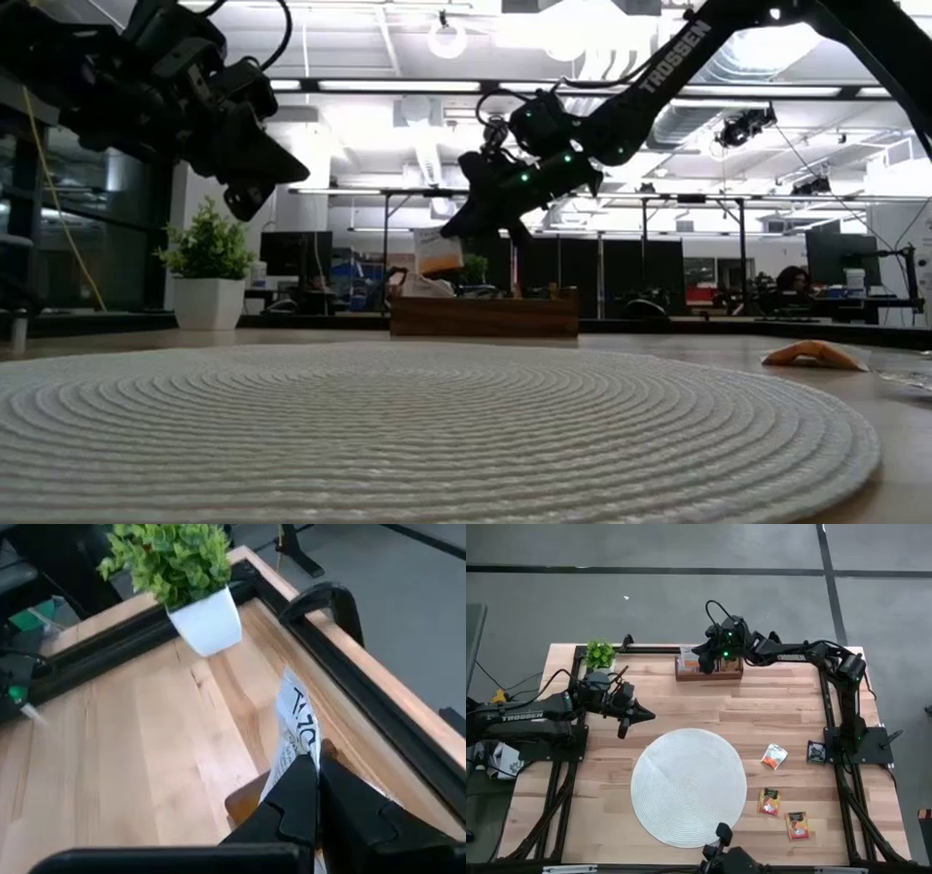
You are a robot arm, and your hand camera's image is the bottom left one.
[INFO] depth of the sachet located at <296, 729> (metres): 0.115
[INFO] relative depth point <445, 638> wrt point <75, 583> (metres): 0.661
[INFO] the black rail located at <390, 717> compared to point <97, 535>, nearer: black rail located at <390, 717>
